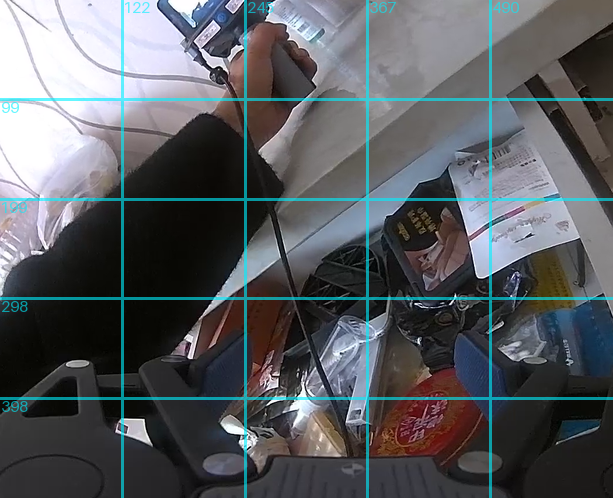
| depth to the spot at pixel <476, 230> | 9.9in. |
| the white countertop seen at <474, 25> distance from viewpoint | 9.0in. |
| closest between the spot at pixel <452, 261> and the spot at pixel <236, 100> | The spot at pixel <452, 261>. |
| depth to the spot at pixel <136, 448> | 2.4in. |
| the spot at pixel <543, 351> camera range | 7.2in. |
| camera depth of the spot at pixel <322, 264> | 16.5in. |
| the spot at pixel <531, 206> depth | 8.9in. |
